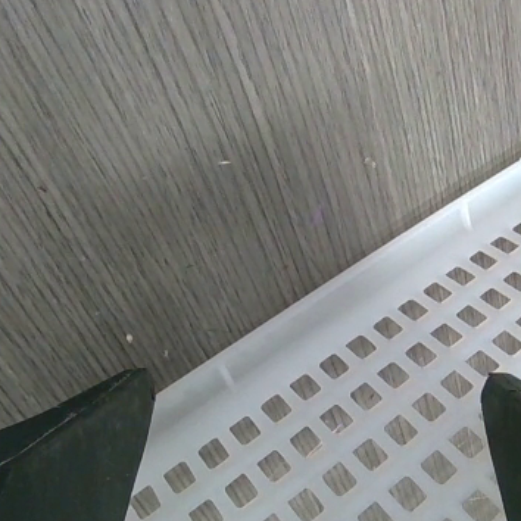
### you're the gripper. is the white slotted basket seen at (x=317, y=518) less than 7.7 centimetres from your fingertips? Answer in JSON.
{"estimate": true}

